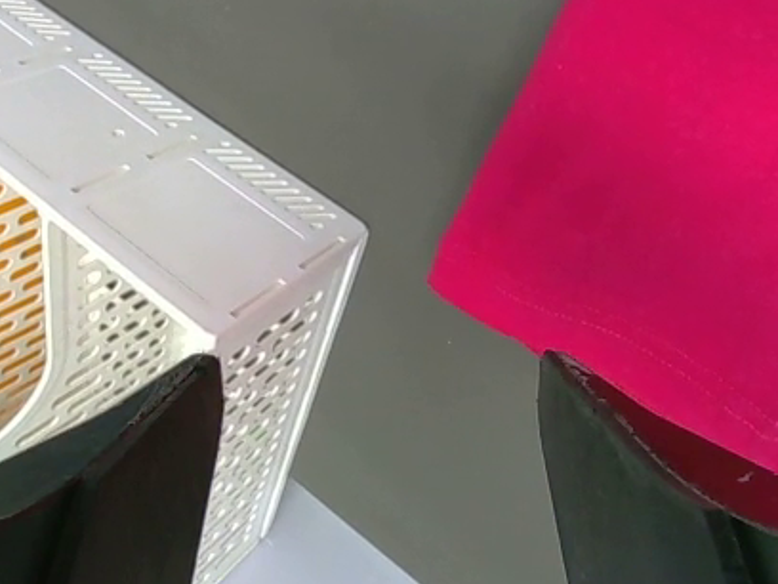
If the gripper is at the image centre, which way, right or left, must it move in the image to reach the red cloth seen at 716,208?
Answer:
right
To get the white slotted organizer seen at 119,237 more centred, should the arm rotate the camera a bit right?
Answer:
no
For the red cloth seen at 716,208 to come late in a sideways sweep across the picture, which side should the sweep start on, right or left?
Answer:
left
Suppose a half-photo thumbnail must exclude the part of the white slotted organizer seen at 119,237. Which half, right or left, should it show?
Answer:
right
